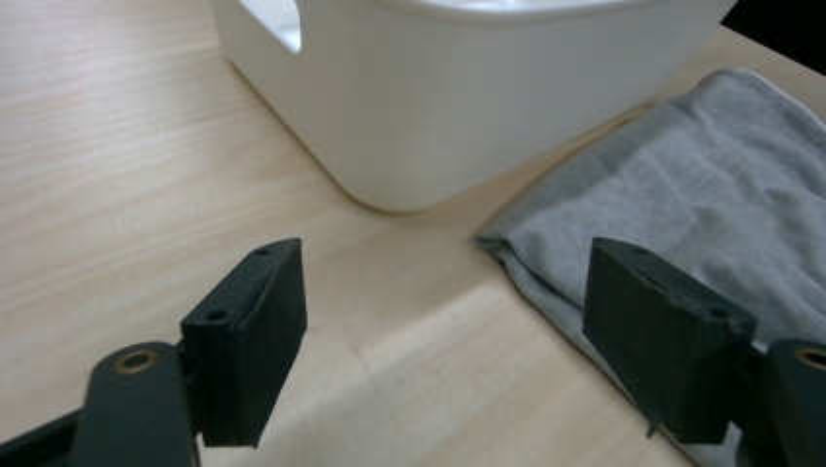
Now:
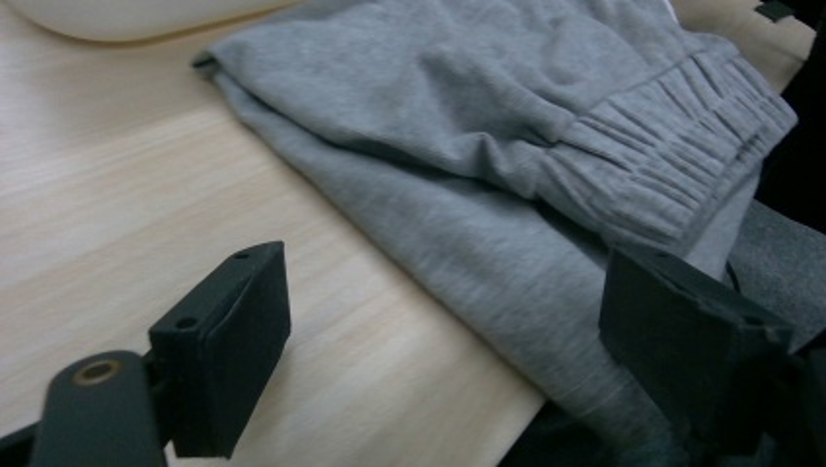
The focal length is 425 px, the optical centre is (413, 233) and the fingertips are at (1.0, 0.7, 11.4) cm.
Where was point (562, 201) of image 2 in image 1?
out of view
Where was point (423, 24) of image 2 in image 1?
[661, 201]
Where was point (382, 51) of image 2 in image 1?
[632, 232]
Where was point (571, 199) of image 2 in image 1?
out of view
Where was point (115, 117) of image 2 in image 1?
[425, 290]
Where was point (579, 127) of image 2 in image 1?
out of view
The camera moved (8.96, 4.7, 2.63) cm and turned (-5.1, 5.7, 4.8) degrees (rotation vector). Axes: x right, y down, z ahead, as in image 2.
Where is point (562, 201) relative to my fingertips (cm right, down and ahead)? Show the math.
Same point in image 1: out of view, so can't triangulate
Depth by eye ~ 12.8 cm
Right of the camera = (x - centre x) * depth / focal length = (562 - 413) * 12.8 / 425 = 4.5 cm
Down from the camera = (y - centre y) * depth / focal length = (201 - 233) * 12.8 / 425 = -1.0 cm
From the fingertips = (right, down, depth) - fingertips = (4.5, -1.0, 12.8) - (1.0, 0.7, 11.4) = (3.5, -1.7, 1.4) cm
Is that point where the fingertips would close? no
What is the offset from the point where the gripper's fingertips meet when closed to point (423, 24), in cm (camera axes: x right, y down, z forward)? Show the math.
Same point in image 1: (661, 201)
Lens distortion: small
Corrected for the turn = (661, 201) rotated by (5.1, -5.7, -4.8) degrees = (605, 147)
Shift in x = 605 - 423 = 182 px
Pixels from centre = 605 - 413 = 192 px
Depth = (focal length * move right - pixels from centre * move ahead) / shift = (425 * 8.96 - 192 * 2.63) / 182 = (3808 - 504.96) / 182 = 3303.04 / 182 = 18.1 cm
Right of the camera = (x - centre x) * depth / focal length = (423 - 413) * 18.1 / 425 = 0.4 cm
Down from the camera = (y - centre y) * depth / focal length = (24 - 233) * 18.1 / 425 = -8.9 cm
From the fingertips = (right, down, depth) - fingertips = (0.4, -8.9, 18.1) - (1.0, 0.7, 11.4) = (-0.6, -9.6, 6.7) cm
Is that point where the fingertips would close? no
